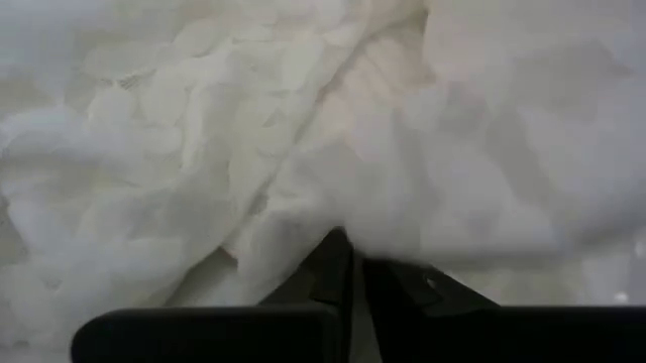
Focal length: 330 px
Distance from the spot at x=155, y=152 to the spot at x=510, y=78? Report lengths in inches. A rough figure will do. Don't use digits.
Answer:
five inches
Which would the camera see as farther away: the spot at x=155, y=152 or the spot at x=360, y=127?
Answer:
the spot at x=360, y=127
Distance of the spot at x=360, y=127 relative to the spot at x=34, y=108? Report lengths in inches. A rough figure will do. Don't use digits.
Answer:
four inches
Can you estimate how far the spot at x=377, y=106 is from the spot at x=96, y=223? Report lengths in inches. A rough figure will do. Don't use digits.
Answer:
four inches
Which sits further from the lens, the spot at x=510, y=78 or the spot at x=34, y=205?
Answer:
the spot at x=510, y=78
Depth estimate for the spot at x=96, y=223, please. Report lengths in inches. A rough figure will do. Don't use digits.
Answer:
three inches
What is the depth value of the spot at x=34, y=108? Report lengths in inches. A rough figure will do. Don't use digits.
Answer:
three inches
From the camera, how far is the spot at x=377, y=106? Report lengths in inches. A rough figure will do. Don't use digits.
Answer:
five inches
